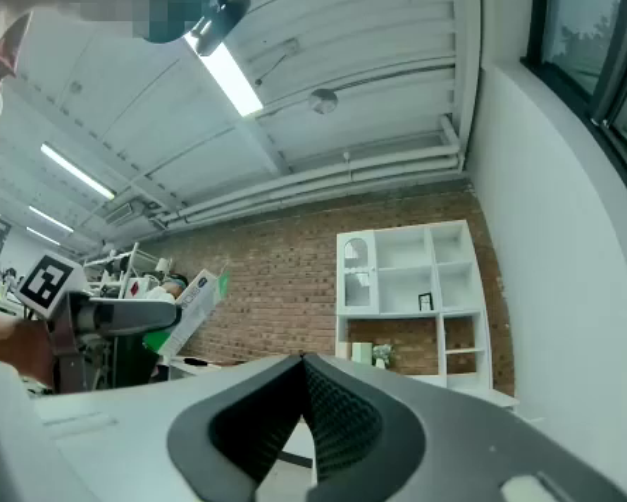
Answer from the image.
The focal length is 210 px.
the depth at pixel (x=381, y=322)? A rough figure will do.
~163cm.
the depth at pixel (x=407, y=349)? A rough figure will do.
~148cm.
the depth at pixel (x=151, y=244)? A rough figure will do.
~349cm.
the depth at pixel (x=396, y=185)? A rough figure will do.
~208cm.
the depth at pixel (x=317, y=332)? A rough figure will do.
~179cm.
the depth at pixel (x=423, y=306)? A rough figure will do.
~147cm.
